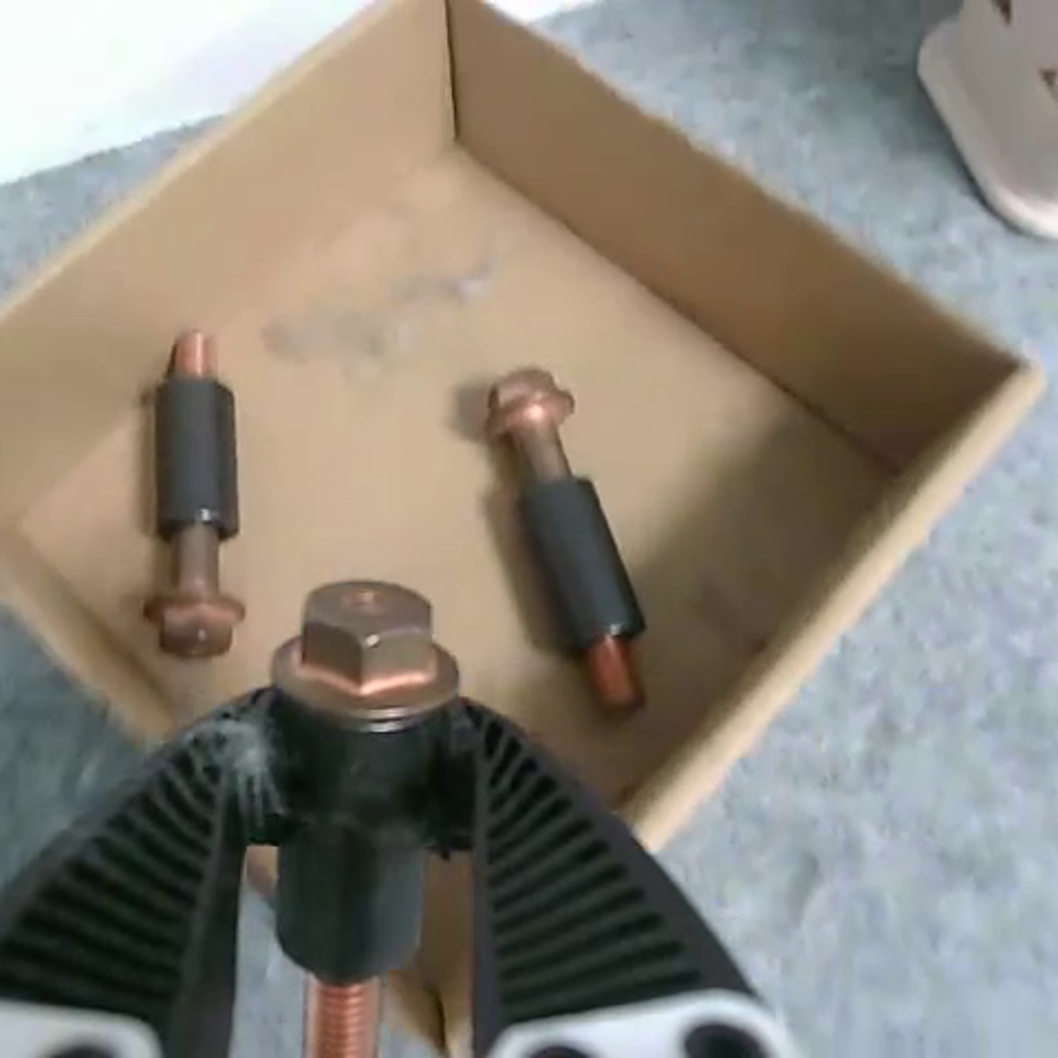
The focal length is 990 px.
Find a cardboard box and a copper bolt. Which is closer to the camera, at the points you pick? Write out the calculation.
Cardboard box: at (439, 210), depth ≈ 25.4 cm
Copper bolt: at (340, 1012), depth ≈ 12.0 cm
Comparison: 12.0 < 25.4
Closer: copper bolt
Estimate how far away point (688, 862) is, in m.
0.197
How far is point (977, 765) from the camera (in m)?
0.201
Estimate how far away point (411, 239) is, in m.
0.252
